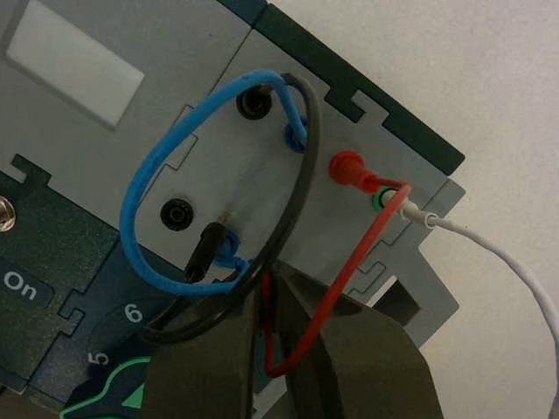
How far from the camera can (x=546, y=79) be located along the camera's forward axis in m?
0.23

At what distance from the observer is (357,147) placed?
0.483 ft

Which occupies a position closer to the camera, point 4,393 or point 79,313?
point 79,313

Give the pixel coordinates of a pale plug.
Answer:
(404,209)

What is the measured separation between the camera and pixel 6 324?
16.0 centimetres

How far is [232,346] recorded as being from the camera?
0.07 meters

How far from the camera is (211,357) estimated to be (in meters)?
0.07

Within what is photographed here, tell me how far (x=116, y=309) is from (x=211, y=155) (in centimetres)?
8.4

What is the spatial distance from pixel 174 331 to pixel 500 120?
236mm

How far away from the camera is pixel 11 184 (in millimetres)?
141

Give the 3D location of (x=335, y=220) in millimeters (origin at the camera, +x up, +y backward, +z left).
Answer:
(-5, -156, -23)

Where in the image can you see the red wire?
(344, 278)

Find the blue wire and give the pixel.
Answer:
(138, 183)

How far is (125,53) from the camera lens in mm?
130

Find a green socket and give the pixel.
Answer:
(382,199)

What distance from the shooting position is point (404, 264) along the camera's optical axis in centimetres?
16.4

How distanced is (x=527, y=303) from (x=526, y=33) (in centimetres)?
18.0

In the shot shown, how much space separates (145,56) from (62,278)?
10.1 cm

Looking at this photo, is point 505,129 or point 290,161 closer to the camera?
point 290,161

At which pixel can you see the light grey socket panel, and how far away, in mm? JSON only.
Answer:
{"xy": [221, 174], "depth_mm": 146}

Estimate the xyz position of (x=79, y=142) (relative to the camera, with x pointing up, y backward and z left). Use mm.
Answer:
(26, -138, 78)

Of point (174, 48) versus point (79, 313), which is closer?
point (174, 48)

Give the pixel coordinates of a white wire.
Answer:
[523, 271]
